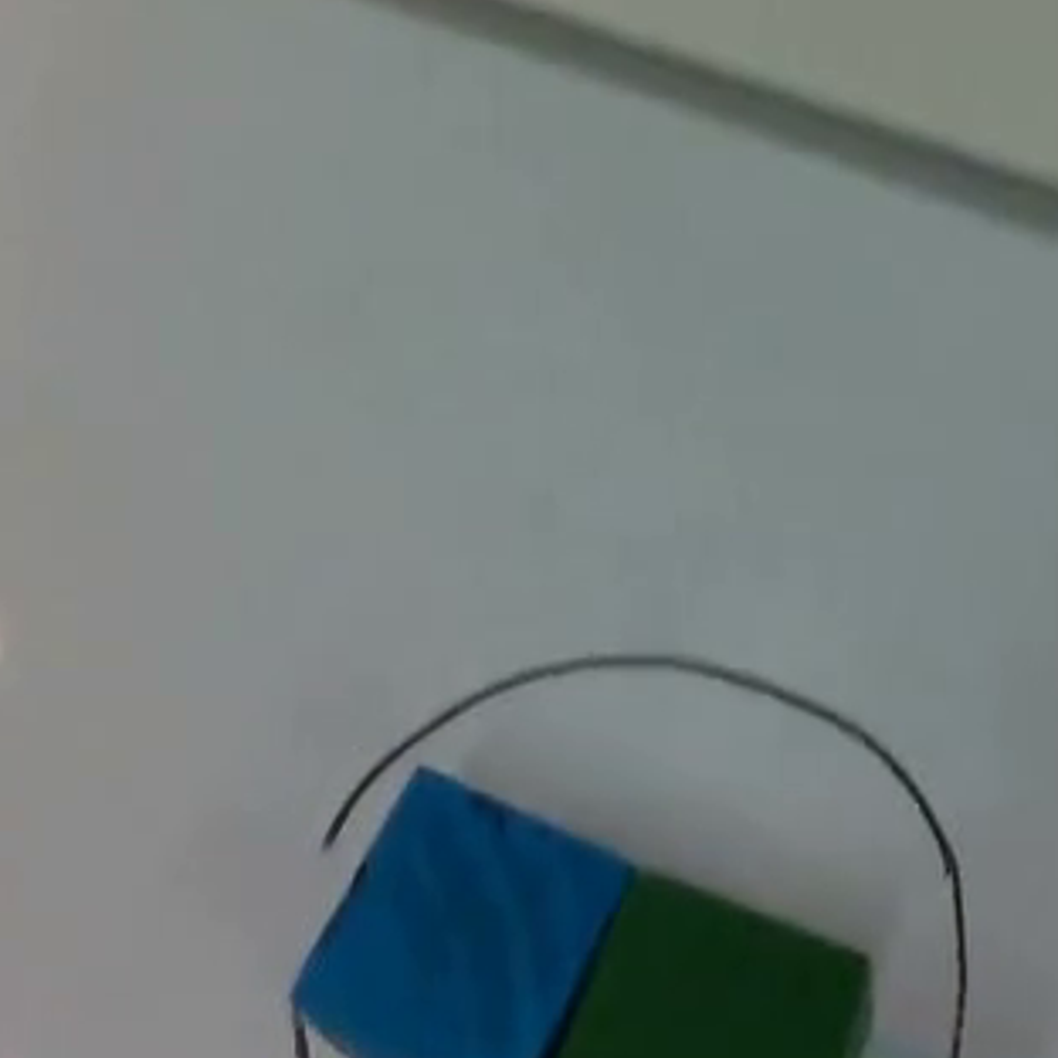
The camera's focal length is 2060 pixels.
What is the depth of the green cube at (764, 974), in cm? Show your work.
Actual span ≈ 5.2 cm
Edge pixels: (595, 974), (869, 974)
Apparent span = 869 - 595 = 274 px
Distance from the camera = focal length * actual span / apparent span = 2060 * 5.2 / 274 = 39.1 cm
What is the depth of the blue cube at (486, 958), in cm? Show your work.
Actual span ≈ 5.1 cm
Edge pixels: (346, 892), (576, 1001)
Apparent span = sqrt((576 - 346)^2 + (1001 - 892)^2) = 255 px
Distance from the camera = focal length * actual span / apparent span = 2060 * 5.1 / 255 = 41.2 cm
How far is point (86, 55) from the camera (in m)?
0.59
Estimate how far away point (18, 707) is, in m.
0.48
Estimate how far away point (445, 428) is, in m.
0.51
